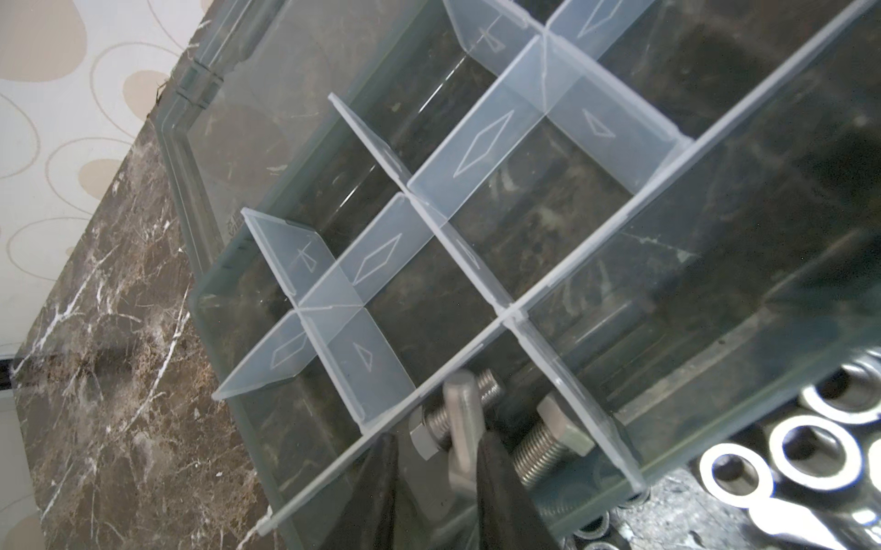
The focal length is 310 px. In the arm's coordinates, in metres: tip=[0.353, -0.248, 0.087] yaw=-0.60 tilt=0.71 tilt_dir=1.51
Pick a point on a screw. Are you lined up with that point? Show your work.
Screw: at (558, 436)
Where the gripper would land, going straight down: (435, 452)
Gap right in the image: about 0.033 m
Gap up in the image: about -0.008 m, ignoring height (the point only appears above the landing spot because of the viewpoint)
Image right, in the arm's axes = (cos(yaw), sin(yaw)) = (cos(-0.60), sin(-0.60)) = (0.825, -0.565)
Image up, in the arm's axes = (-sin(yaw), cos(yaw)) = (0.565, 0.825)
Move = gap right * image right + gap up * image up = 0.033 * (0.825, -0.565) + (-0.008) * (0.565, 0.825) = (0.023, -0.025) m
Goal = tip + move = (0.353, -0.248) + (0.023, -0.025) = (0.376, -0.273) m
Length of the move = sqrt(0.023^2 + (-0.025)^2) = 0.034 m
Lined up (within 0.02 m)? 0.034 >= 0.02, so no
